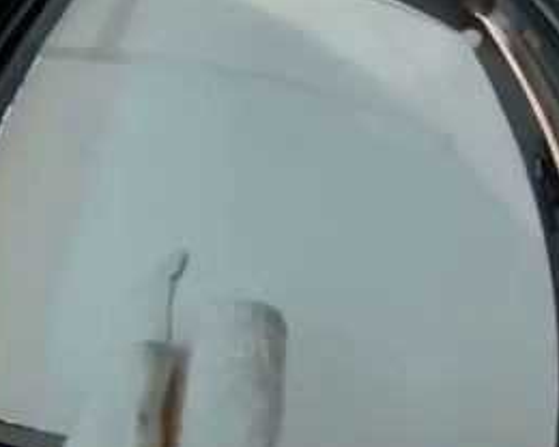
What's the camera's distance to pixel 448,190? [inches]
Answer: 15 in
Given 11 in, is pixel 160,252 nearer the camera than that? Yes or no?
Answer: yes
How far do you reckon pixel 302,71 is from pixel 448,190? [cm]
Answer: 20 cm
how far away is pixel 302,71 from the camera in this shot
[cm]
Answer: 37 cm
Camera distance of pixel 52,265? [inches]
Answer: 7 in
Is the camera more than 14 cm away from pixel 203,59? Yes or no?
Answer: yes
